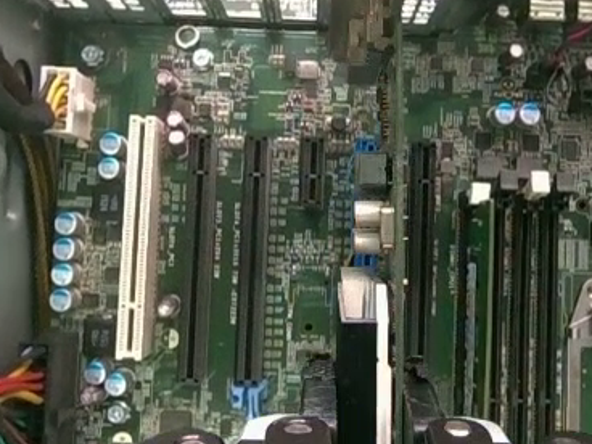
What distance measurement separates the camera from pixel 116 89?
24.1cm

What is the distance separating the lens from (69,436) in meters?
0.23

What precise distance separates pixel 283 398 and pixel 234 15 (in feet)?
0.47

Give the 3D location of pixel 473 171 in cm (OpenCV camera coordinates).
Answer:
(6.8, -1.9, 23.7)

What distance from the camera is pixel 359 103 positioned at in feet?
0.78

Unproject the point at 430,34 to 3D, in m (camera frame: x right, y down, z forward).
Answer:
(0.052, -0.072, 0.237)

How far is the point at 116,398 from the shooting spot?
240mm

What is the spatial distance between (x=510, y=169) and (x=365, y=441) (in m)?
0.14

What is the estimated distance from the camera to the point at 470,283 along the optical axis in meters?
0.23

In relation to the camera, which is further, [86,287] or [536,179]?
[86,287]

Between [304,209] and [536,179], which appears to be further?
[304,209]

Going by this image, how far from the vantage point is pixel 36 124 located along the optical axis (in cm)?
19.2

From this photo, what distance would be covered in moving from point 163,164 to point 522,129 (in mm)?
137

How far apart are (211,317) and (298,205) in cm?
5.2

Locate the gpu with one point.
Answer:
(364, 351)

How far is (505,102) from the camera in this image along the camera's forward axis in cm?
23.7

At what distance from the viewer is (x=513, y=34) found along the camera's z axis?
23.6 cm

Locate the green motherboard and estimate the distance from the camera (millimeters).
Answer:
(227, 258), 239 millimeters
